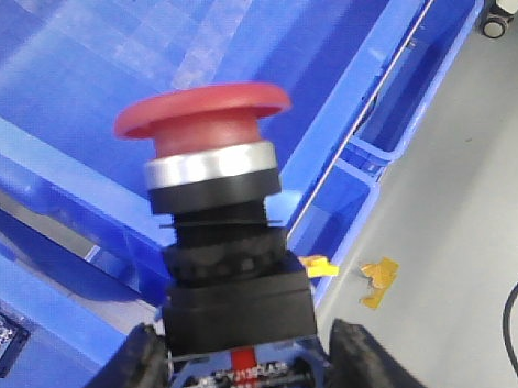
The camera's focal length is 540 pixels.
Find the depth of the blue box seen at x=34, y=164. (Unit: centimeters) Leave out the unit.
24.7
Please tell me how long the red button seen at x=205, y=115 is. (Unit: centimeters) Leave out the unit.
4.0
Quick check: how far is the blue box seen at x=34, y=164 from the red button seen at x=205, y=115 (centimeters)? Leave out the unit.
15.8
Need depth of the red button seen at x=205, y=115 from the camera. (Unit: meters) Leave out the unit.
0.115
